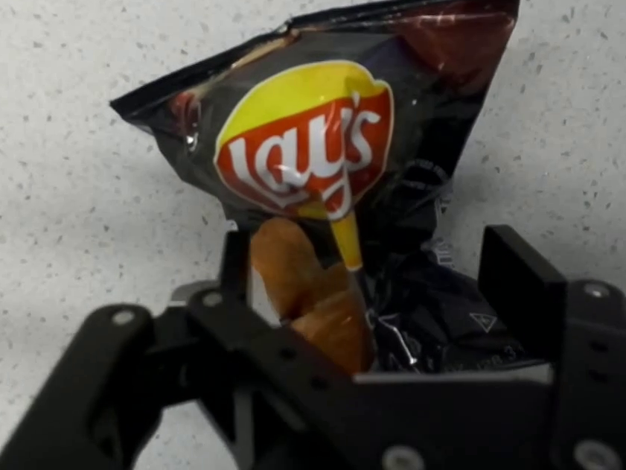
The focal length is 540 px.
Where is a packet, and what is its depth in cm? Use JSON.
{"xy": [310, 124], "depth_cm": 14.1}
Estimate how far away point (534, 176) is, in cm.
21.1
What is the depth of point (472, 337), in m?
0.167
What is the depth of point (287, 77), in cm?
14.9
